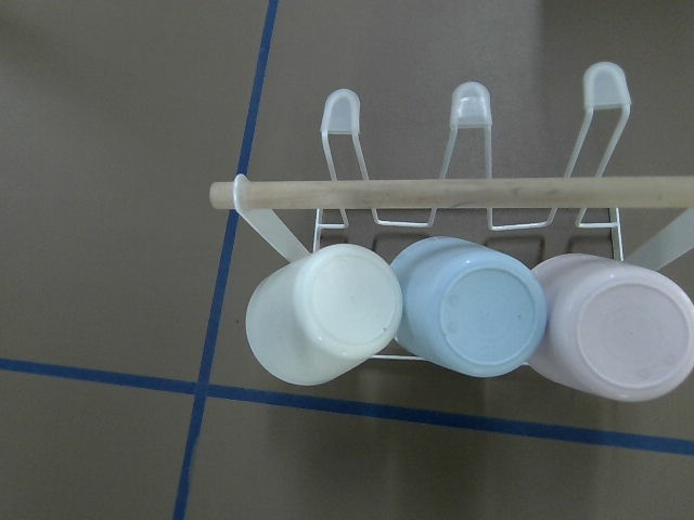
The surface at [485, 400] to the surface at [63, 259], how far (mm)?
Somewhere around 386 mm.
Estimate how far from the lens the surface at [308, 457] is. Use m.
Around 0.375 m.
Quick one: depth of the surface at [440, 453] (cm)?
36.0 cm from the camera.
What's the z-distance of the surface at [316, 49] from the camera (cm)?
Depth: 46.7 cm.
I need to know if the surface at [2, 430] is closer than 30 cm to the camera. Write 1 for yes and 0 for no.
0
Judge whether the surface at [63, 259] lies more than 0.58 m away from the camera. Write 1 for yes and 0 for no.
0
